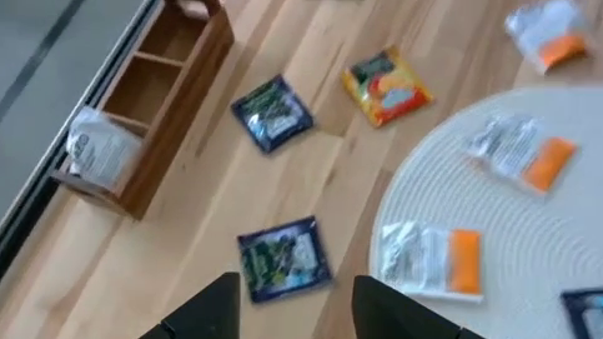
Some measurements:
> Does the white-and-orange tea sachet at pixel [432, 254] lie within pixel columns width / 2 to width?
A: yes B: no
A
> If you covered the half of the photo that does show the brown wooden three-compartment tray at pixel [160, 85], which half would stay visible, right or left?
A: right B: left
A
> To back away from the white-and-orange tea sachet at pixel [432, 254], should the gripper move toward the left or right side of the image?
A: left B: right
A
